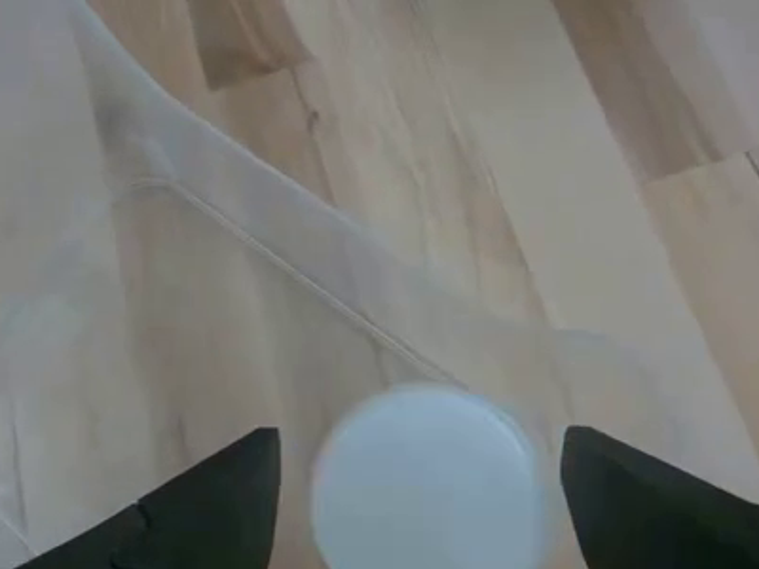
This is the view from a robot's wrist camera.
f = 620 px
the white cap at [427, 486] gripper-relative location: right: 2 mm / down: 11 mm / forward: 5 mm
